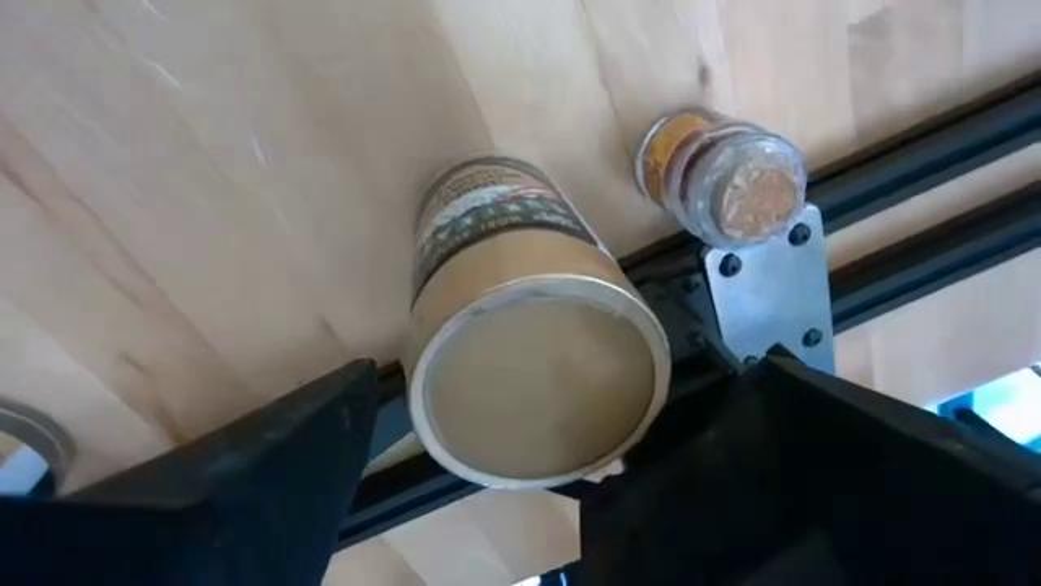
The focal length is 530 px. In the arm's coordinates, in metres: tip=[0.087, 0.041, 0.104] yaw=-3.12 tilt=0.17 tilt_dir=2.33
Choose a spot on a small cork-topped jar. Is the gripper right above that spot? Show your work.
Small cork-topped jar: at (724, 171)
Where the gripper would land: (563, 365)
Offset right in the picture ≈ 0.061 m
Offset up in the picture ≈ 0.025 m
Picture right, in the arm's axes = (cos(yaw), sin(yaw)) = (cos(-3.12), sin(-3.12)) = (-1.000, -0.022)
Picture up, in the arm's axes = (-sin(yaw), cos(yaw)) = (0.022, -1.000)
Move = offset right × picture right + offset up × picture up = 0.061 × (-1.000, -0.022) + 0.025 × (0.022, -1.000) = (-0.060, -0.026) m
New position = tip + move = (0.087, 0.041) + (-0.060, -0.026) = (0.027, 0.015) m
Length of the move = √((-0.060)² + (-0.026)²) = 0.065 m
Lined up (within 0.02 m)? 0.065 ≥ 0.02, so no
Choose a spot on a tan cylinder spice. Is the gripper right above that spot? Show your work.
Tan cylinder spice: at (539, 383)
Where the gripper would land: (563, 365)
Offset right in the picture ≈ -0.005 m
Offset up in the picture ≈ -0.005 m
Picture right, in the arm's axes = (cos(yaw), sin(yaw)) = (cos(-3.12), sin(-3.12)) = (-1.000, -0.022)
Picture up, in the arm's axes = (-sin(yaw), cos(yaw)) = (0.022, -1.000)
Move = offset right × picture right + offset up × picture up = -0.005 × (-1.000, -0.022) + (-0.005) × (0.022, -1.000) = (0.005, 0.005) m
New position = tip + move = (0.087, 0.041) + (0.005, 0.005) = (0.092, 0.046) m
Length of the move = √(0.005² + 0.005²) = 0.007 m
Lined up (within 0.02 m)? 0.007 < 0.02, so yes
